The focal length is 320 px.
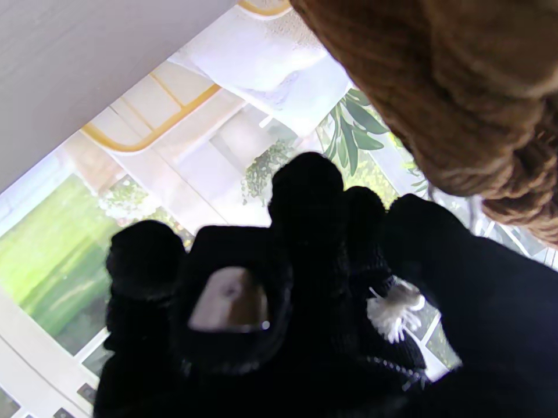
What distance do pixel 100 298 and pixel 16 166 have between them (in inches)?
7.28

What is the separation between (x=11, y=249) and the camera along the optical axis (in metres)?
0.394

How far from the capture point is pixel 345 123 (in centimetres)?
52.9

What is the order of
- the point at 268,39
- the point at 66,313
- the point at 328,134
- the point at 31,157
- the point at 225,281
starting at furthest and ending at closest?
the point at 328,134 → the point at 268,39 → the point at 66,313 → the point at 31,157 → the point at 225,281

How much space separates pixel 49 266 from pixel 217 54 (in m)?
0.356

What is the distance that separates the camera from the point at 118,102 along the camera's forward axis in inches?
16.36

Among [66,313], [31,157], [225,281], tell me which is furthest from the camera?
[66,313]

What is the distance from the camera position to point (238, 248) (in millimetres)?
65

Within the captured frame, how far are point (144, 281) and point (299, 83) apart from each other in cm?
45.3

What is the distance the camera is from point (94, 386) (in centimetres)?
41.3

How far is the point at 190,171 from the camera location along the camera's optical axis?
442 mm

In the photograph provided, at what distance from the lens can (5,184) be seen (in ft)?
1.202

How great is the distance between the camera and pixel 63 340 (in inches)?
15.95

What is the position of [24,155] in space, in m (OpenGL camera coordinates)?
(-0.275, 0.058, -0.340)

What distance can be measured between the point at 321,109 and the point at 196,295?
1.571ft

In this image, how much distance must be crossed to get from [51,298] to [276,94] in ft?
1.339

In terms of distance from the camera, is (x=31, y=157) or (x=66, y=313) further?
(x=66, y=313)

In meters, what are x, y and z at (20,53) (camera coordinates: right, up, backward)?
(-0.175, 0.106, -0.212)

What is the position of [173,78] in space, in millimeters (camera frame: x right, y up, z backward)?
(-144, 179, -432)

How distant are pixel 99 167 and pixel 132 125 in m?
0.070

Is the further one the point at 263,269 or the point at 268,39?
the point at 268,39

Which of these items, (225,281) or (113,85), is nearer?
(225,281)

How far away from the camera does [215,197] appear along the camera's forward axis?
45.4 cm
